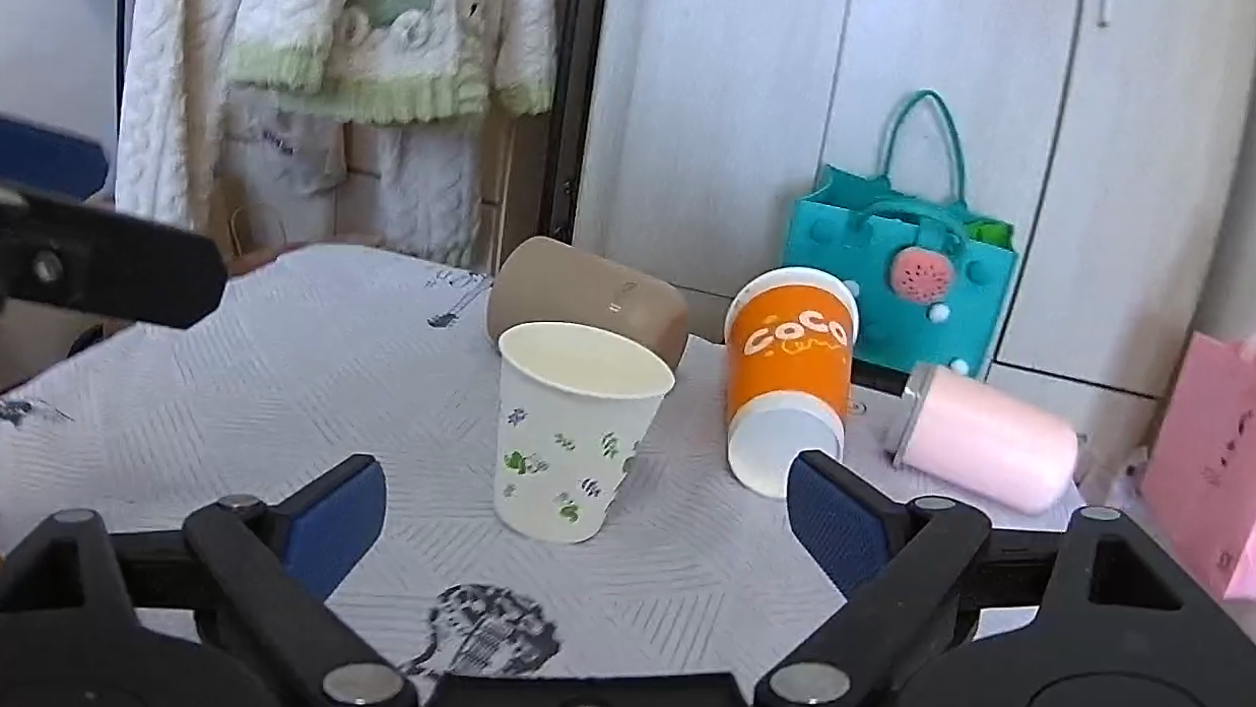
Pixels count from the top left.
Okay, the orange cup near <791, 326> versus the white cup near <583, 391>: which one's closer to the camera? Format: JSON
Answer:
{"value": "white cup"}
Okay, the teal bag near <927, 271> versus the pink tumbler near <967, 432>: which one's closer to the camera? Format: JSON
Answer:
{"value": "pink tumbler"}
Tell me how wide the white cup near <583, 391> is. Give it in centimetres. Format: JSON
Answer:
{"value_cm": 6.1}
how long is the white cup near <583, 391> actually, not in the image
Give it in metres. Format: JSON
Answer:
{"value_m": 0.096}
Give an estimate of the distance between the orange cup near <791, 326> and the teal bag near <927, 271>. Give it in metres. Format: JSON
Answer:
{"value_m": 0.542}
